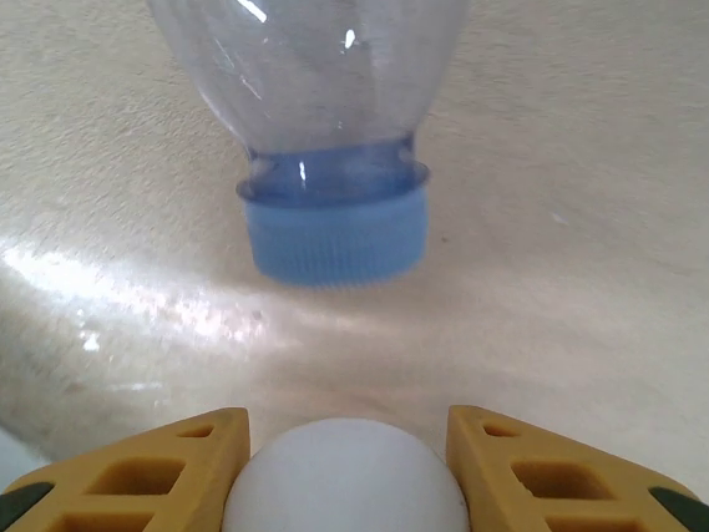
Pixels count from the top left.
<question>Distance of the surface at x=416, y=246 from the lens? Tell me briefly.</question>
<answer>8.5 centimetres from the camera.</answer>
<question>Estimate the camera's range to the surface at x=668, y=497. Tell me briefly.</question>
<answer>6.2 centimetres from the camera.</answer>
<question>closest to cam between the surface at x=4, y=15 and the surface at x=55, y=285? Tell me briefly.</question>
<answer>I'd say the surface at x=4, y=15.</answer>
<question>I need the actual distance from the surface at x=4, y=15 to the surface at x=416, y=246, not the on-screen one. Tell me briefly.</question>
<answer>Close to 9.2 centimetres.</answer>
<question>Tell me the depth offset from the surface at x=389, y=474 to the surface at x=127, y=221. Tell me briefly.</question>
<answer>Roughly 3.6 centimetres farther from the camera.</answer>
<question>Please estimate how far the surface at x=389, y=474 lies from the surface at x=302, y=107. Tell me briefly.</question>
<answer>Just about 7.4 centimetres.</answer>
